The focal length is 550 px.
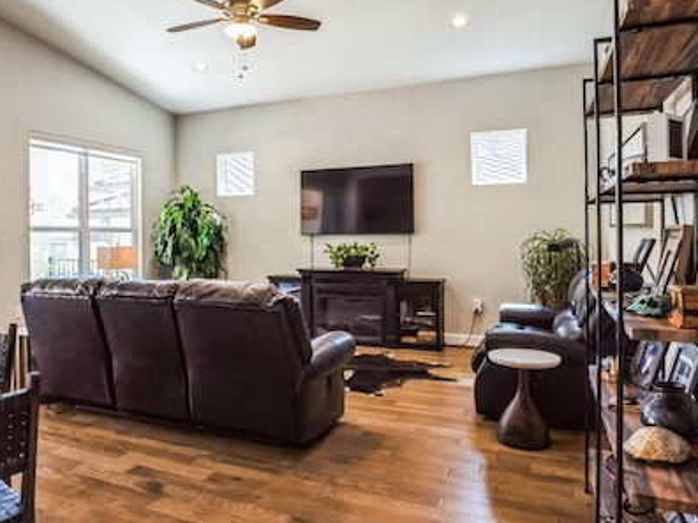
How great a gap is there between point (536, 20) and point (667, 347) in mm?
3454

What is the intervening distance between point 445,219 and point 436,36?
1.99 metres

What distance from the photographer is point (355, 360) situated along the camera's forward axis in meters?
5.45

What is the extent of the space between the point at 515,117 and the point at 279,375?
4154 mm

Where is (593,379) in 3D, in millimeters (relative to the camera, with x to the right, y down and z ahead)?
(1107, 536, 2787)

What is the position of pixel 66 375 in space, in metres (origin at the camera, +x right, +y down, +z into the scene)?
(-1.95, 0.79, 3.64)

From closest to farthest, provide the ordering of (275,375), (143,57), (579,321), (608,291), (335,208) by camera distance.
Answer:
(608,291) < (275,375) < (579,321) < (143,57) < (335,208)

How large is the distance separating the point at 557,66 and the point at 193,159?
14.8ft

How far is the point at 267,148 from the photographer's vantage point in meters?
6.88

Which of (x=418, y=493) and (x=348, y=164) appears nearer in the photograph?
(x=418, y=493)

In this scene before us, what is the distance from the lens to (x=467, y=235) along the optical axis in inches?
244

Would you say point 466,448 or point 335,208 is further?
point 335,208

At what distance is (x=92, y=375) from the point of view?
3.55m

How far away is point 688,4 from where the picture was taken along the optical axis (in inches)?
62.2

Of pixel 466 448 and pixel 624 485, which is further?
pixel 466 448

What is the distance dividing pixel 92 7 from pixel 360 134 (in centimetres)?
319

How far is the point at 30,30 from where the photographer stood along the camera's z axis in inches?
191

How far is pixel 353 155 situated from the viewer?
6.53 m

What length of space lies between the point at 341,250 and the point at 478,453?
3.26 metres

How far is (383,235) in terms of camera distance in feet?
21.1

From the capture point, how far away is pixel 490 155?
608 centimetres

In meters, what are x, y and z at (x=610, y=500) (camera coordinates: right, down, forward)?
(0.94, 0.87, 2.25)

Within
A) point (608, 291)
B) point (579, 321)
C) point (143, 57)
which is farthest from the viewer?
point (143, 57)
